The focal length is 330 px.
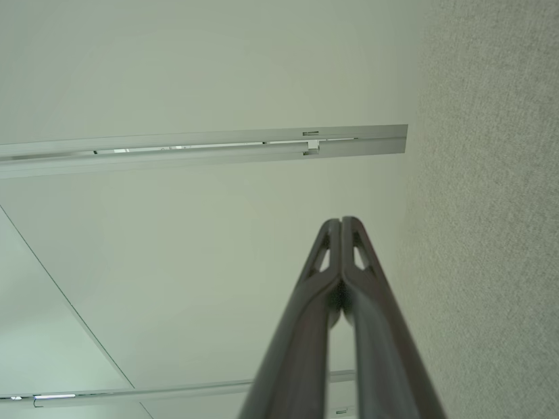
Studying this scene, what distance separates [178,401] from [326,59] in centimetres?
137.3

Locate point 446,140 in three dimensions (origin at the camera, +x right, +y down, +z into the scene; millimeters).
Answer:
(140, -59, 262)

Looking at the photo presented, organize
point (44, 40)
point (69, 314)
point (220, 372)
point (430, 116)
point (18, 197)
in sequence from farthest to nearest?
point (220, 372), point (69, 314), point (18, 197), point (44, 40), point (430, 116)

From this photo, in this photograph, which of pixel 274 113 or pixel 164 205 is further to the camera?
pixel 164 205

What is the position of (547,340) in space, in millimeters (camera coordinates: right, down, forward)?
(141, 70, 157)

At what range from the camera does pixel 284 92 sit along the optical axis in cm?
67.4

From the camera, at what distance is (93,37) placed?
0.62 meters

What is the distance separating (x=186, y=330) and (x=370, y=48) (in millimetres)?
968

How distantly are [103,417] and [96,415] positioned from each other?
2.9 centimetres

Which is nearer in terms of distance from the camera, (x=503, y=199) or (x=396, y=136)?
(x=503, y=199)

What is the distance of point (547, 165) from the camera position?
147mm

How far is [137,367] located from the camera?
1236 mm

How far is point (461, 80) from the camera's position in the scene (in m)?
0.23

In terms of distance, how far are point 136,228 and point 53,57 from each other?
394 millimetres

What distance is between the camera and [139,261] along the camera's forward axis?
93.1cm

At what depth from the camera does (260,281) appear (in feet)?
3.25

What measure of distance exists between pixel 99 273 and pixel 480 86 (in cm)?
99.8

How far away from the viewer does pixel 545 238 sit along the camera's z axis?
153 mm

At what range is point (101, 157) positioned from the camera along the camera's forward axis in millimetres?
744

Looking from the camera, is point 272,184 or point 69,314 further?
point 69,314

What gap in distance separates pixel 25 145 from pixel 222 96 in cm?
42.3

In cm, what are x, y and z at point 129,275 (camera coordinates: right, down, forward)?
(-39.6, 17.5, 96.0)

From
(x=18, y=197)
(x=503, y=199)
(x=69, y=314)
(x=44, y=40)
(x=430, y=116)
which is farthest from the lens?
(x=69, y=314)
